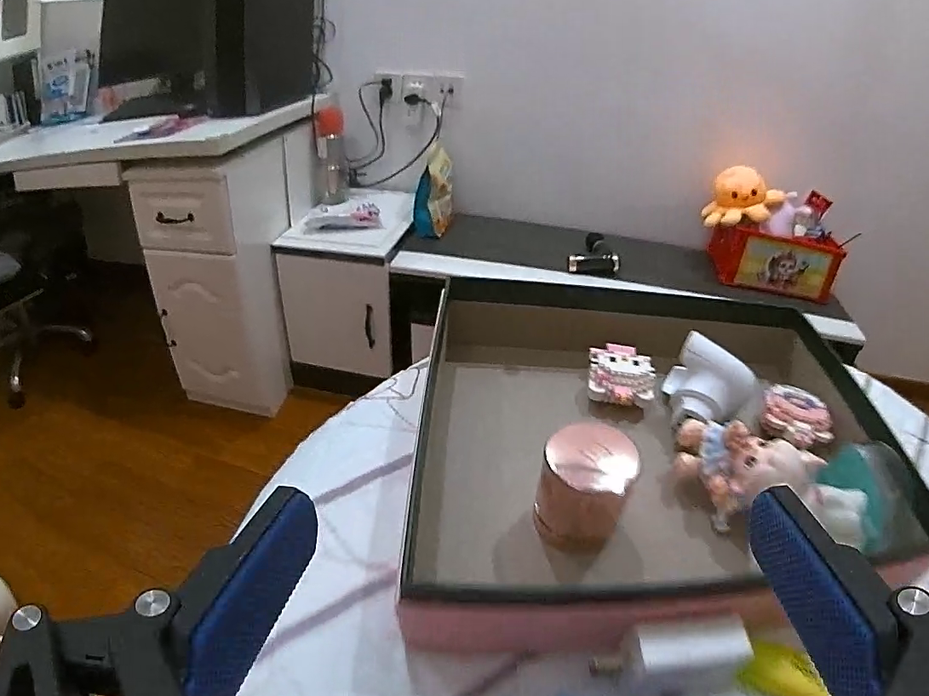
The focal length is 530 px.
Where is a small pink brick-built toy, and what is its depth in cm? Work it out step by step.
Pixel: (622, 376)
Edges: (588, 373), (657, 377)
Span in the image = √((657 − 588)² + (377 − 373)²) = 69 px
True span ≈ 4.6 cm
Distance from the camera = focal length × true span / span in the image = 530 × 4.6 / 69 = 35.3 cm
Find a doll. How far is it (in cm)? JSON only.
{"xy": [736, 465], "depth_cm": 25.6}
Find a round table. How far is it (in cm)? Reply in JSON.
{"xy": [336, 631], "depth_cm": 19.3}
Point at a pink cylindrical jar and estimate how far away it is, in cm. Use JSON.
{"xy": [587, 487], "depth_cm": 22.1}
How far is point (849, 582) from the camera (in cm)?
6.9
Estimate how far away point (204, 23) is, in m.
0.863
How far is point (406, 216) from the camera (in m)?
1.268
